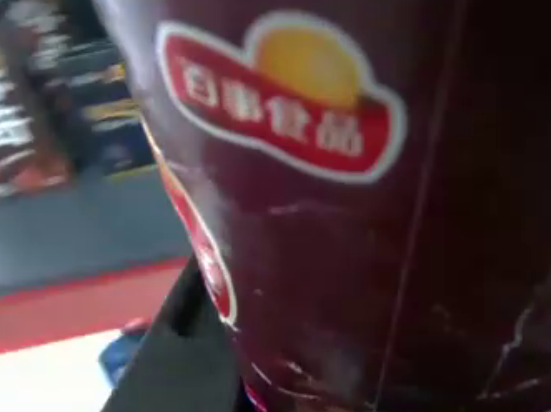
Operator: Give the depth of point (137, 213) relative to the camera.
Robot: 16.4 inches
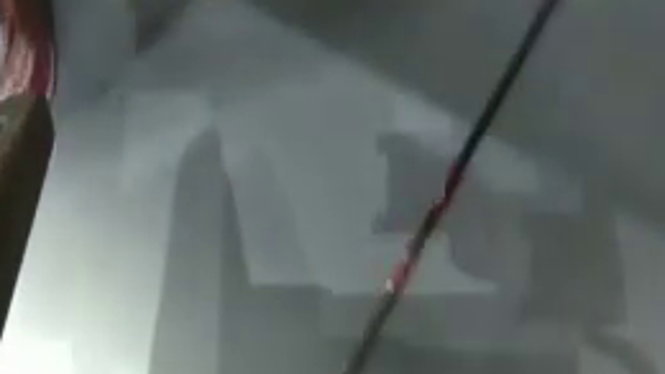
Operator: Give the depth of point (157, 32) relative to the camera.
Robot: 8.8 inches
